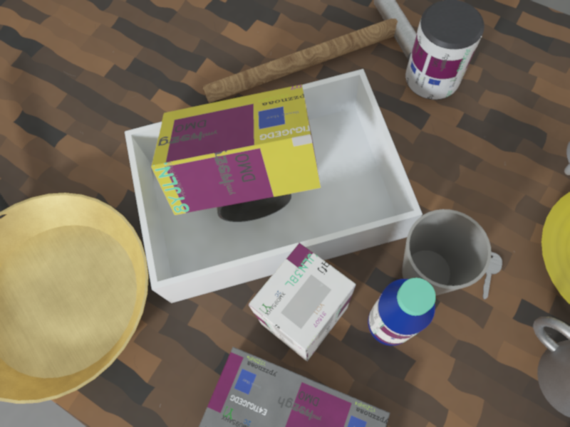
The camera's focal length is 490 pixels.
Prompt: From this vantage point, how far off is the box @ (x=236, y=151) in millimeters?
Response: approximately 472 mm

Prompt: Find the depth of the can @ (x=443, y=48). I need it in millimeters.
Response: approximately 569 mm

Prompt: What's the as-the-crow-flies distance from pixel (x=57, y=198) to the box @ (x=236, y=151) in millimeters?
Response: approximately 266 mm

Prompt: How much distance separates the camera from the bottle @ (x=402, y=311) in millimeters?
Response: approximately 431 mm

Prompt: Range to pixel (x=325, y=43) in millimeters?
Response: approximately 678 mm

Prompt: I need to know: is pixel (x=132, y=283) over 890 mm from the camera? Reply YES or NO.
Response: NO

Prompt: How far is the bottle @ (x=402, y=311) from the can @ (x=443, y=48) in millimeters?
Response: approximately 322 mm

